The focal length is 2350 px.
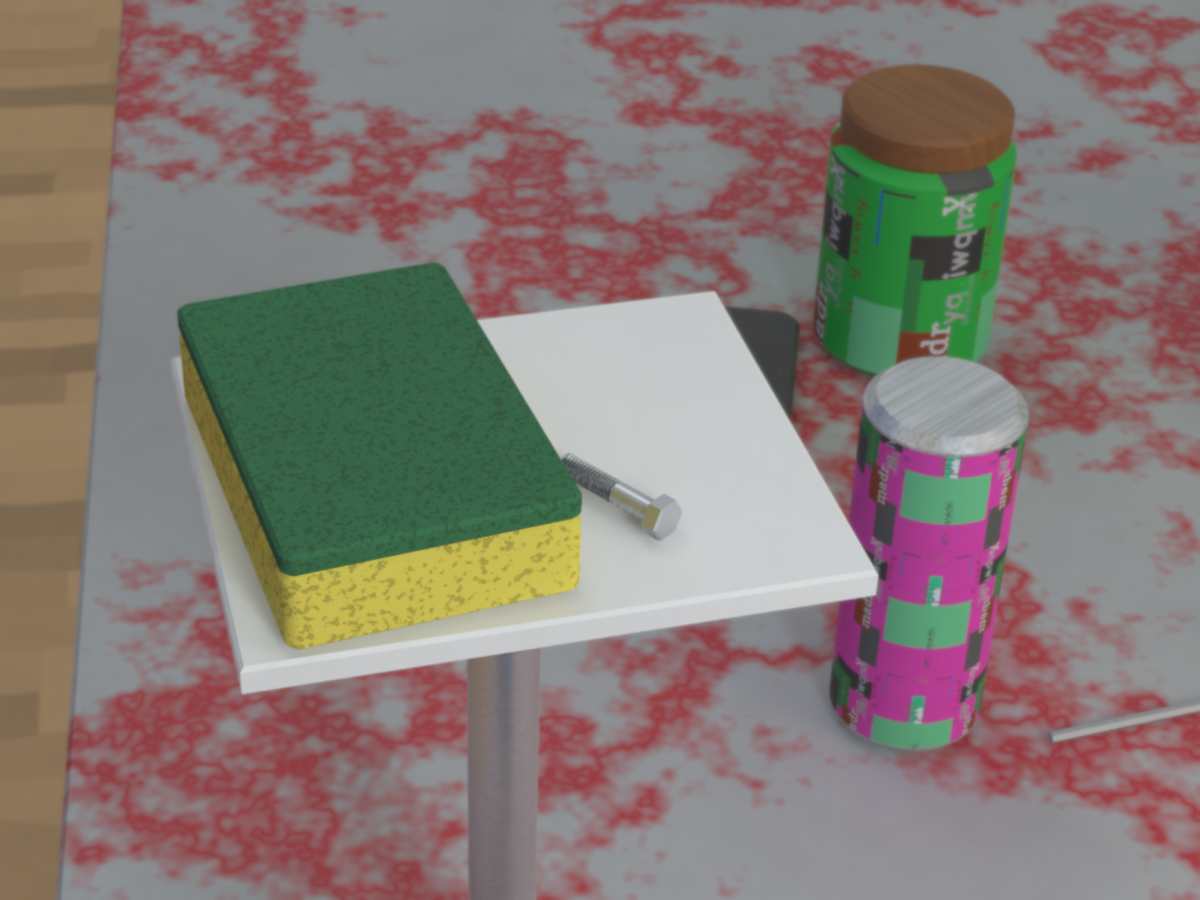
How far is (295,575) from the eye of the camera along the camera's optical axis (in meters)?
0.505

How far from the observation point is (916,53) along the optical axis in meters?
1.246

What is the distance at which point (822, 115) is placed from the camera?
1.187 metres

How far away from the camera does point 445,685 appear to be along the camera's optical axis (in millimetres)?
832

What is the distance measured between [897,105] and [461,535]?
48.7 centimetres

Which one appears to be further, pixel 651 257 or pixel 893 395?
pixel 651 257

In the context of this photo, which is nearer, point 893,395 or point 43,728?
point 893,395

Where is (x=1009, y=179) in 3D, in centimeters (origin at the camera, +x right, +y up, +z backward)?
(16.6, 11.0, -95.4)

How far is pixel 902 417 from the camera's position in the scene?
740 mm

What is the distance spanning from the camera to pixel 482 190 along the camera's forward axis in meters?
1.116

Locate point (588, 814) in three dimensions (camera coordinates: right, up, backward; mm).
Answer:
(-4, -122, -782)

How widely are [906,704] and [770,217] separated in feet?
1.202

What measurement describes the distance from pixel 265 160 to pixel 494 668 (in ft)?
1.893

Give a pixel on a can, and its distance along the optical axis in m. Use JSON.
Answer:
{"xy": [927, 549], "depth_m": 0.755}

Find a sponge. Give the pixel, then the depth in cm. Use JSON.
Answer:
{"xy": [376, 454], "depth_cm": 53.2}

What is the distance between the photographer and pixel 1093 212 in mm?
1116

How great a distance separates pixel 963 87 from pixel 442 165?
283 mm

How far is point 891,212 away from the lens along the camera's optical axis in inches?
37.15

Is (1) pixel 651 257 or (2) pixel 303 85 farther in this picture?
(2) pixel 303 85
